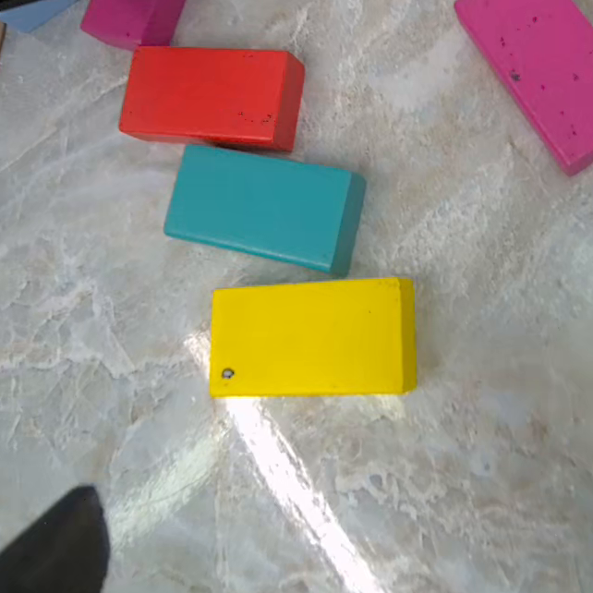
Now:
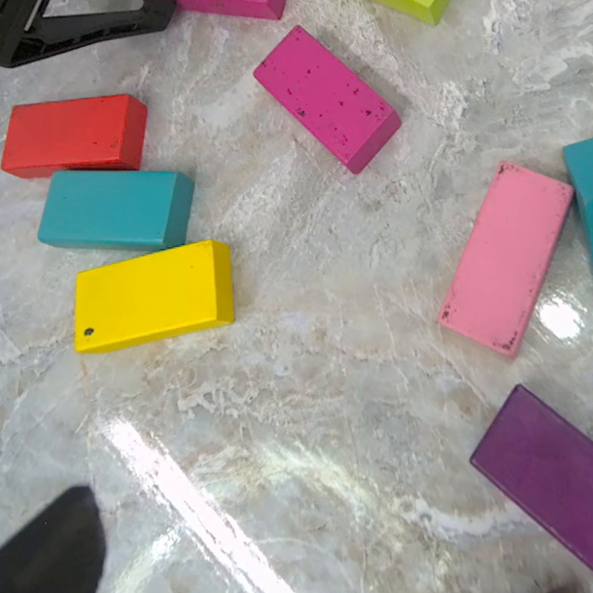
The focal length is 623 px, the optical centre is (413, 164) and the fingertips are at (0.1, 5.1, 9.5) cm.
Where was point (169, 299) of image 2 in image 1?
[338, 352]
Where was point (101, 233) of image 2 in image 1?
[246, 240]
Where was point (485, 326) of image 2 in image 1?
out of view
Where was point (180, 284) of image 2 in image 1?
[354, 334]
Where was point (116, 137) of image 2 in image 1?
[270, 109]
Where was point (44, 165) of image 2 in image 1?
[173, 134]
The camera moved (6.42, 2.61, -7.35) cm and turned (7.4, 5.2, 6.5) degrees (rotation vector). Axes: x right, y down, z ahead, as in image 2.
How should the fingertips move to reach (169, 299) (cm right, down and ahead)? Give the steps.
Match in image 1: (338, 352)
Lens distortion: small
Without the rotation = (338, 352) rotated by (-7.4, -5.2, -6.5) degrees = (303, 458)
Parallax in y = 458 − 299 = 159 px
Pixels from centre = 458 − 164 = 294 px
Depth = (focal length × move down − pixels from centre × move ahead) ÷ parallax = (623 × 2.61 − 294 × (-7.35)) ÷ 159 = (1626.03 − (-2160.9)) ÷ 159 = 3786.93 ÷ 159 = 23.8 cm
Right of the camera ≈ -9.3 cm
Down from the camera ≈ 4.8 cm
Offset = (right, down, depth) − fingertips = (-9.3, 4.8, 23.8) − (0.1, 5.1, 9.5) = (-9.4, -0.3, 14.3) cm
Is that point where the fingertips would close? no
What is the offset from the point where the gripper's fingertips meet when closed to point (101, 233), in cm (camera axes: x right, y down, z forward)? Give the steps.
Match in image 1: (246, 240)
Lens distortion: small
Without the rotation = (246, 240) rotated by (-7.4, -5.2, -6.5) degrees = (193, 350)
Parallax in y = 350 − 233 = 117 px
Pixels from centre = 350 − 164 = 186 px
Depth = (focal length × move down − pixels from centre × move ahead) ÷ parallax = (623 × 2.61 − 186 × (-7.35)) ÷ 117 = (1626.03 − (-1367.1)) ÷ 117 = 2993.13 ÷ 117 = 25.6 cm
Right of the camera ≈ -12.8 cm
Down from the camera ≈ 2.6 cm
Offset = (right, down, depth) − fingertips = (-12.8, 2.6, 25.6) − (0.1, 5.1, 9.5) = (-12.9, -2.5, 16.1) cm
Is that point where the fingertips would close? no
